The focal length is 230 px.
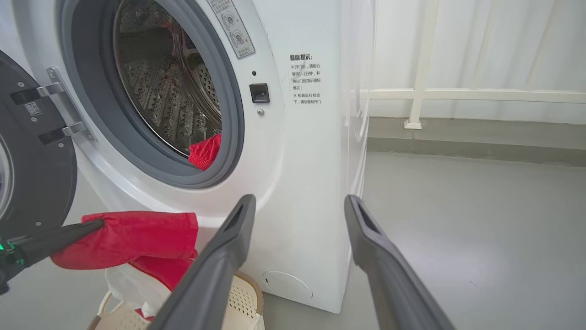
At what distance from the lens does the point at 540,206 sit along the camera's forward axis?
624mm

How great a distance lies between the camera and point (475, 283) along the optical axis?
470 mm

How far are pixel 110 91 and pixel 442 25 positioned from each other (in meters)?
1.060

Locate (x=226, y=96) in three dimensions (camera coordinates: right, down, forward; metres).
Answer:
(-0.079, -0.082, 0.273)

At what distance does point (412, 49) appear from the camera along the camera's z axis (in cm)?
86.9

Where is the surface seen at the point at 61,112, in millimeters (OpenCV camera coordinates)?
(-408, -90, 383)

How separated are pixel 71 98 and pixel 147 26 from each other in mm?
221

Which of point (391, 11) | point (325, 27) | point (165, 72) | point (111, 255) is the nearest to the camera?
point (325, 27)

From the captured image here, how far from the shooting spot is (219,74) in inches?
10.29

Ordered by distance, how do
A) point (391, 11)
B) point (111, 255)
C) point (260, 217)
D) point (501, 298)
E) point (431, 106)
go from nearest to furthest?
point (111, 255)
point (260, 217)
point (501, 298)
point (391, 11)
point (431, 106)

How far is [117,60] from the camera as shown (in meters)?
0.404

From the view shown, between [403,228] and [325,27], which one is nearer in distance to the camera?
[325,27]

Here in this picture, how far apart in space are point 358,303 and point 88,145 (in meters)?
0.648

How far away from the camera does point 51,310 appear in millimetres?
540

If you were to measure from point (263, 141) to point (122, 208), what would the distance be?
0.439 metres

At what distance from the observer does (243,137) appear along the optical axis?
1.001ft

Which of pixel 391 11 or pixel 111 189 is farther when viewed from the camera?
pixel 391 11

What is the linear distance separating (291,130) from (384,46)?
869 millimetres

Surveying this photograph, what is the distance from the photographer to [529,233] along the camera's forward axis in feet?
1.821

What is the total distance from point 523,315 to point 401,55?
881 millimetres

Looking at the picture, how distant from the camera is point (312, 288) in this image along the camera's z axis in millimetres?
408

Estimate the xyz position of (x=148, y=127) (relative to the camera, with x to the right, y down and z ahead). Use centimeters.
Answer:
(-30.3, -7.6, 47.3)
